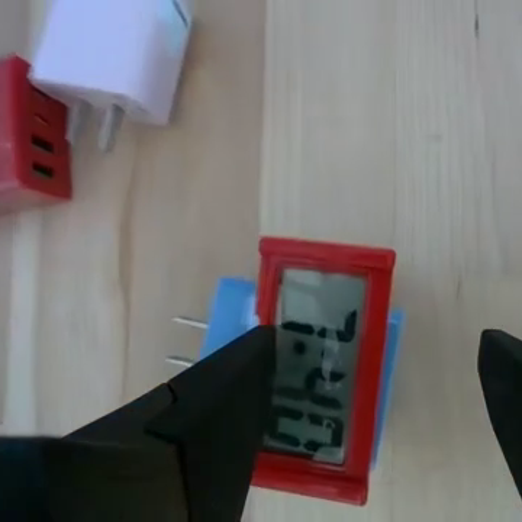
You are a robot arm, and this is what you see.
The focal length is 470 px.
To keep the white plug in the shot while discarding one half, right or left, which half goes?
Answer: right
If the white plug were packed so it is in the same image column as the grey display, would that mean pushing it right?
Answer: yes
